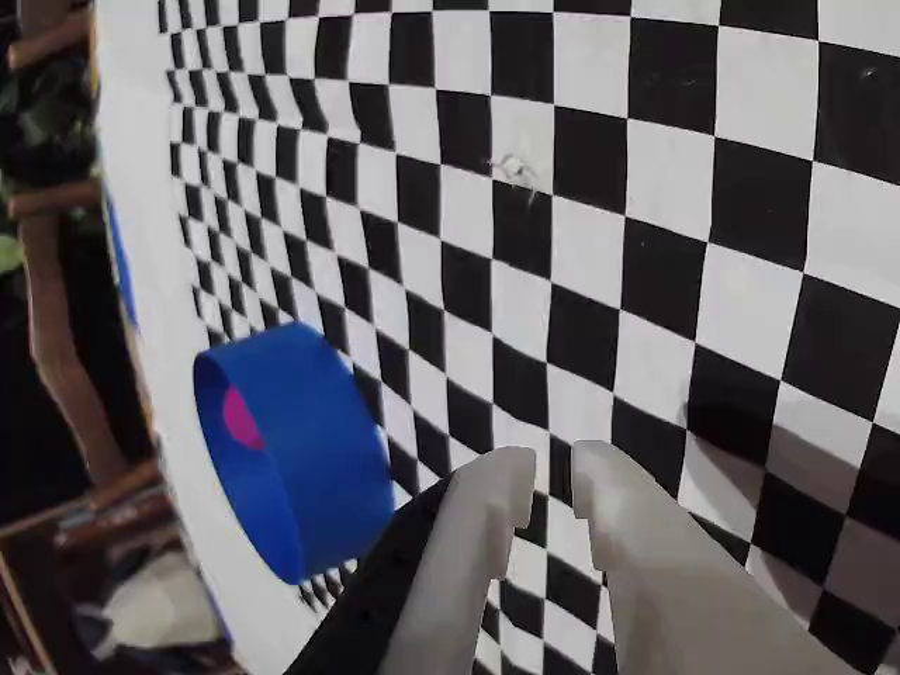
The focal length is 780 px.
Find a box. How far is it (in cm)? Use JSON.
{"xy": [317, 452], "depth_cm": 25.2}
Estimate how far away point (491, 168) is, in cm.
17.7
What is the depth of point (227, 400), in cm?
30.2
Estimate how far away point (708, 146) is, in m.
0.13
